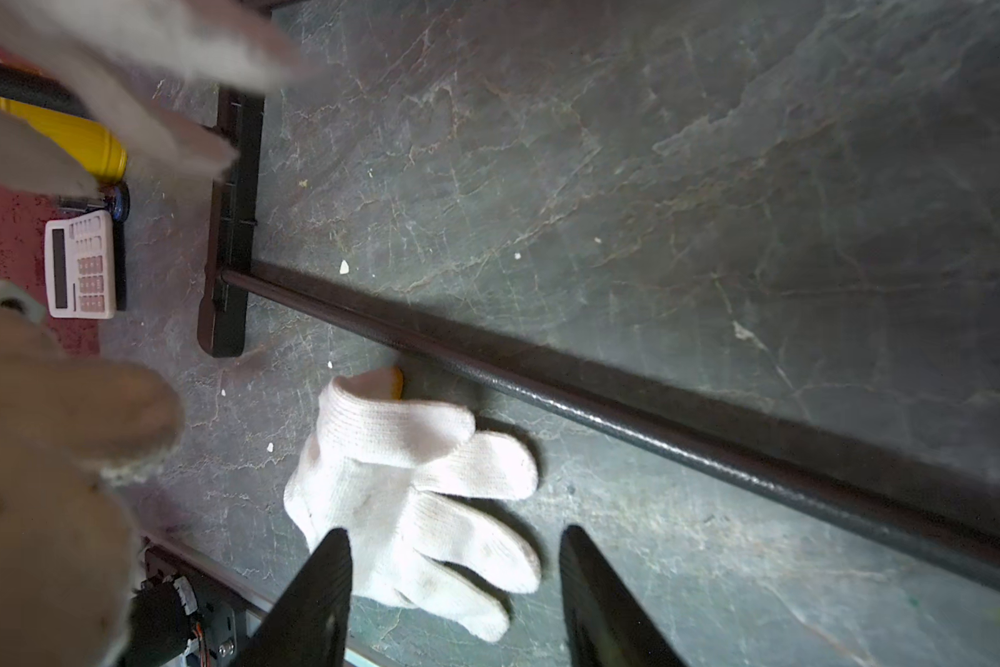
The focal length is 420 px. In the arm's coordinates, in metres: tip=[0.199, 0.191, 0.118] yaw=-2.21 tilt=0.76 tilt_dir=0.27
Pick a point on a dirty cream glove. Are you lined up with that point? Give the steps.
Dirty cream glove: at (392, 454)
Going straight down, the gripper lands at: (605, 436)
Error right in the picture ≈ -0.079 m
Error up in the picture ≈ -0.010 m
Picture right, in the arm's axes = (cos(yaw), sin(yaw)) = (cos(-2.21), sin(-2.21)) = (-0.597, -0.803)
Picture up, in the arm's axes = (-sin(yaw), cos(yaw)) = (0.803, -0.597)
Move = error right · picture right + error up · picture up = -0.079 · (-0.597, -0.803) + (-0.010) · (0.803, -0.597) = (0.039, 0.069) m
New position = tip + move = (0.199, 0.191) + (0.039, 0.069) = (0.238, 0.260) m
Length of the move = √(0.039² + 0.069²) = 0.079 m
Lined up (within 0.02 m)? 0.079 ≥ 0.02, so no
